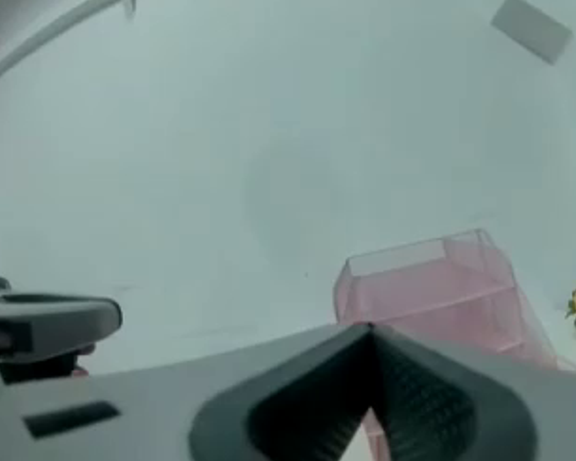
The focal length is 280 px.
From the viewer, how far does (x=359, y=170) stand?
67.7cm

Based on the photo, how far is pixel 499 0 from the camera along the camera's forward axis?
48.0cm

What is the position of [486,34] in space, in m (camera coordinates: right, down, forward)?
(0.539, -0.568, 0.566)

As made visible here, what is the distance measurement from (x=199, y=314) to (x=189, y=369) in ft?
2.53

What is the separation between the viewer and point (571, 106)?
1.571 feet

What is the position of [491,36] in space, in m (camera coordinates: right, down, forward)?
(0.556, -0.564, 0.561)

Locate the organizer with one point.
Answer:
[429,282]

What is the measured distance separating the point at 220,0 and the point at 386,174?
786 mm

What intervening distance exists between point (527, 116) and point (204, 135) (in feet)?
2.96

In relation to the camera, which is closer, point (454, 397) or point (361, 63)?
point (454, 397)

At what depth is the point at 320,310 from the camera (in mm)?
712

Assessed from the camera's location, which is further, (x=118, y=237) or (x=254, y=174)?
(x=118, y=237)

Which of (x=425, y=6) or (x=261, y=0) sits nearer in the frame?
(x=425, y=6)

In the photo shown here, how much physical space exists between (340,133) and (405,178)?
0.660ft

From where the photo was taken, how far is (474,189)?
59.7 cm

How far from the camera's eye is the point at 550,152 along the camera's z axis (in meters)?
0.53

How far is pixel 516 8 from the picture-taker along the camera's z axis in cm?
44.6

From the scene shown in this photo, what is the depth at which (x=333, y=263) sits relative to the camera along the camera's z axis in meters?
0.70
